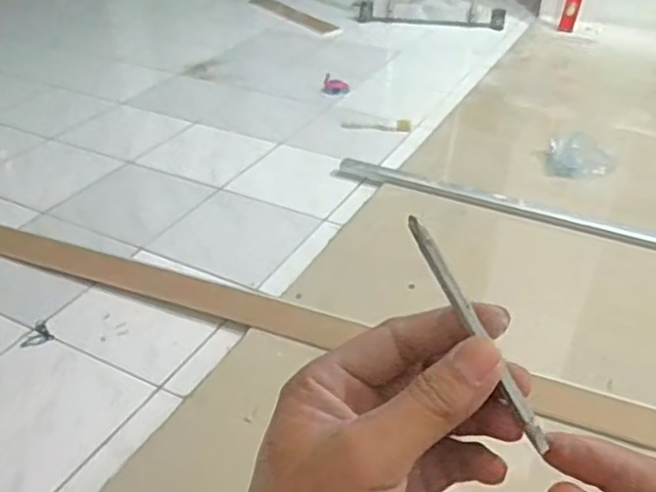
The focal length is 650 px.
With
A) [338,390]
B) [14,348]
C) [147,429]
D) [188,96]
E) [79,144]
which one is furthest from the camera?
[188,96]

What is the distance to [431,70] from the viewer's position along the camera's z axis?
2.465 m

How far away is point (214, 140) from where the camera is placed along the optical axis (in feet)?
6.205

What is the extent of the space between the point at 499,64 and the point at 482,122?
29.3cm

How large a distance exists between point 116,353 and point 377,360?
0.996 m

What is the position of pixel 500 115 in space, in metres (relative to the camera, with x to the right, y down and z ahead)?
(0.588, -0.444, 2.225)

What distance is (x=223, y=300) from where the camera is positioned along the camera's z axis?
128.0cm

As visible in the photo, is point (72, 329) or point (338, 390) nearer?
point (338, 390)

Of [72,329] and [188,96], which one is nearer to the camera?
[72,329]

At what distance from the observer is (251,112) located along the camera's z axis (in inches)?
80.09

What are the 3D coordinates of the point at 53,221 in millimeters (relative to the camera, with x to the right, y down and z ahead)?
(-657, -60, 1534)

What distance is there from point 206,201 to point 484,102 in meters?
1.101

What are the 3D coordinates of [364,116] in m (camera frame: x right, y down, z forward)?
(0.108, -0.387, 1.940)

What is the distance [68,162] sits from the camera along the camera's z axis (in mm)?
1742

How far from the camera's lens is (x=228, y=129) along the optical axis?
195.0 centimetres

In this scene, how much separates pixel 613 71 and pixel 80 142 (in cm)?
196.9

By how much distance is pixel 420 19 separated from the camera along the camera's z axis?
2.806 m

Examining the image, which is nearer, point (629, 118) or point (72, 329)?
point (72, 329)

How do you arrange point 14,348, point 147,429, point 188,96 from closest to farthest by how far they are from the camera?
point 147,429 < point 14,348 < point 188,96

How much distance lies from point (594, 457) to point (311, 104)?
73.81 inches

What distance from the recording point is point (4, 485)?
92.7 centimetres

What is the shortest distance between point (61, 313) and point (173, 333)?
0.777ft

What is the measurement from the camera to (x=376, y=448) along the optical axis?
0.751 feet
